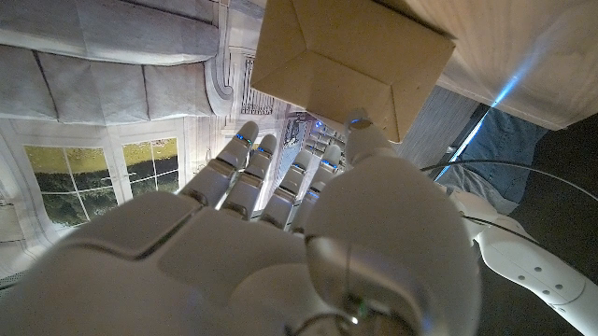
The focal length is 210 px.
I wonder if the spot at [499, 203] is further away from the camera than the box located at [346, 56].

Yes.

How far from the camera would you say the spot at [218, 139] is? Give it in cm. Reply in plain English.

In camera coordinates, the spot at [218, 139] has a depth of 79.8 cm.

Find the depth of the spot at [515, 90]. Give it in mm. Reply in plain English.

The distance from the camera to the spot at [515, 90] is 254 mm.

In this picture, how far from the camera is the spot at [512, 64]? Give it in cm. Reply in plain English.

The distance between the lens and the spot at [512, 64] is 16.2 cm.

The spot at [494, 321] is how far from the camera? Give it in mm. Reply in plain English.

In this image, the depth of the spot at [494, 321] is roughly 1553 mm.

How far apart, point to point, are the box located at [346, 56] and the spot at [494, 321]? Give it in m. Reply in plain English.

The vector from the box located at [346, 56] to the spot at [494, 321] has a length of 2.268 m.

